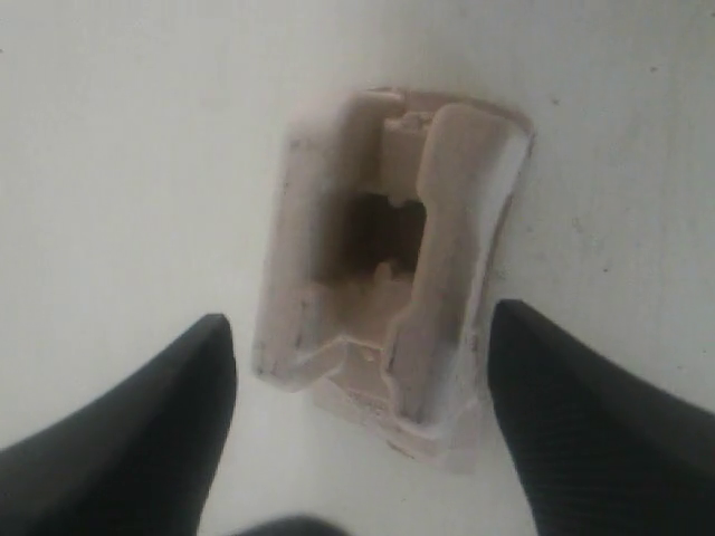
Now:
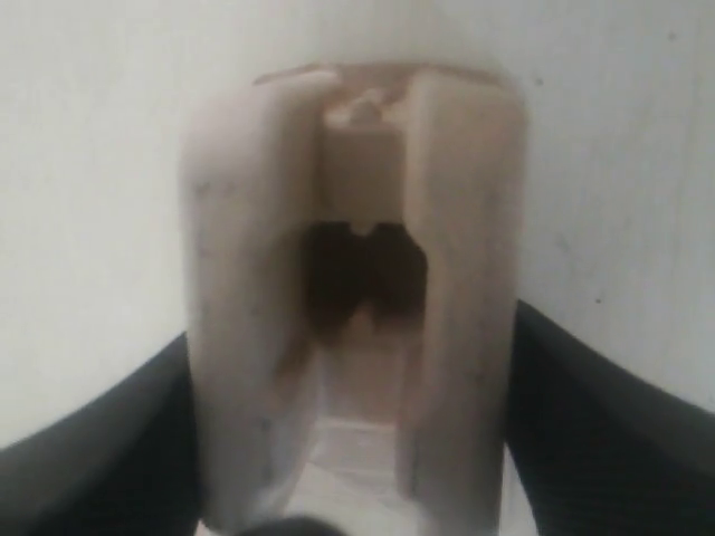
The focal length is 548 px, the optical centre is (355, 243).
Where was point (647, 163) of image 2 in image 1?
[640, 164]
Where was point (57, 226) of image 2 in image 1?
[177, 218]
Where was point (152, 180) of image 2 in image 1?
[256, 181]
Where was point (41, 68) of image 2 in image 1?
[173, 96]
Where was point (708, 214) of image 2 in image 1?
[687, 202]
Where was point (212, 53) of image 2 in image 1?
[308, 84]
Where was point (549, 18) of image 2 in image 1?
[564, 58]
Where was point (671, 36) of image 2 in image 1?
[656, 70]
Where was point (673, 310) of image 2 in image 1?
[662, 276]
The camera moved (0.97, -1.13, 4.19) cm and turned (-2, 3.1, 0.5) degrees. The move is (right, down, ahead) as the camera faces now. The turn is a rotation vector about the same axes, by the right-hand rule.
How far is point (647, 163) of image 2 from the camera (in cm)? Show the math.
Match in image 1: (640, 164)
Lens distortion: small
Corrected for the turn = (640, 164) rotated by (2, -3.1, -0.5) degrees = (604, 144)
Disparity in x = 604 − 647 = -43 px
Pixels from centre = 604 − 355 = 249 px
Depth = (focal length × move right − pixels from centre × move ahead) ÷ disparity = (548 × 0.97 − 249 × 4.19) ÷ (-43) = (531.56 − 1043.31) ÷ (-43) = -511.75 ÷ (-43) = 11.9 cm
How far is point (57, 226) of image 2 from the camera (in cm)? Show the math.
Match in image 1: (177, 218)
Lens distortion: small
Corrected for the turn = (177, 218) rotated by (2, -3.1, -0.5) degrees = (143, 200)
Disparity in x = 143 − 57 = 86 px
Pixels from centre = 143 − 355 = -212 px
Depth = (focal length × move right − pixels from centre × move ahead) ÷ disparity = (548 × 0.97 − (-212) × 4.19) ÷ 86 = (531.56 − (-888.28)) ÷ 86 = 1419.84 ÷ 86 = 16.5 cm
